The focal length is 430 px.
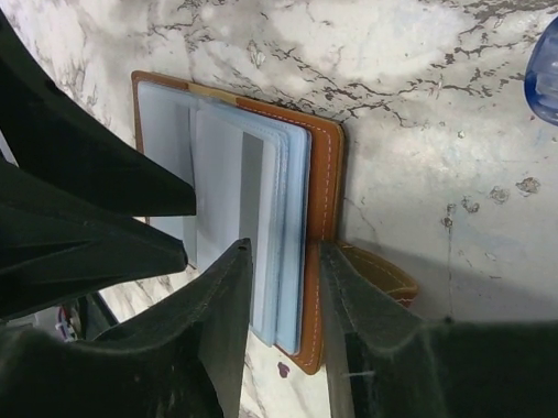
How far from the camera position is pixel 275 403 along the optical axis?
218 millimetres

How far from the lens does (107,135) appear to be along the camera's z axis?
197 millimetres

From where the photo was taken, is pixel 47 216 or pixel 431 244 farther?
pixel 47 216

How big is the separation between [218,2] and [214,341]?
14.9 centimetres

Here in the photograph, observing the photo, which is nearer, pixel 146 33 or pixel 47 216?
pixel 47 216

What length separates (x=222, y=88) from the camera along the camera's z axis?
0.192 m

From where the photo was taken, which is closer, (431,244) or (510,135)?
(510,135)

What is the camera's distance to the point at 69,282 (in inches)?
7.20

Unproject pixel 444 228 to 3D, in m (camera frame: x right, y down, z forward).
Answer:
(0.047, 0.005, 0.121)

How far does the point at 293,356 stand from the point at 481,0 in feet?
0.471

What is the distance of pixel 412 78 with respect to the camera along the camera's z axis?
0.118 metres

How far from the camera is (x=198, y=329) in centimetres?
7.7

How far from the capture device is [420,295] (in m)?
0.132

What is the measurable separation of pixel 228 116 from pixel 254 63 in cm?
2.4

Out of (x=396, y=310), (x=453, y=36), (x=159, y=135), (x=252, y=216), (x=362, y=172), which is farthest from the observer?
(x=159, y=135)

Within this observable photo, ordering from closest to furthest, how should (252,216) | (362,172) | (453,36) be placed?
(453,36) → (362,172) → (252,216)

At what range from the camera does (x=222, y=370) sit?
3.66 inches

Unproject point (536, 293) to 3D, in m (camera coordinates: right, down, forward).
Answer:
(0.064, 0.021, 0.104)

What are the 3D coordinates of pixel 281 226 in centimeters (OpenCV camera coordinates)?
(0.1, 0.6, 15.8)

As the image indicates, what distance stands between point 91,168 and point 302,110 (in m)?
0.106

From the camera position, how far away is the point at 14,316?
17.5cm

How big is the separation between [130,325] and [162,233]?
4.13 inches
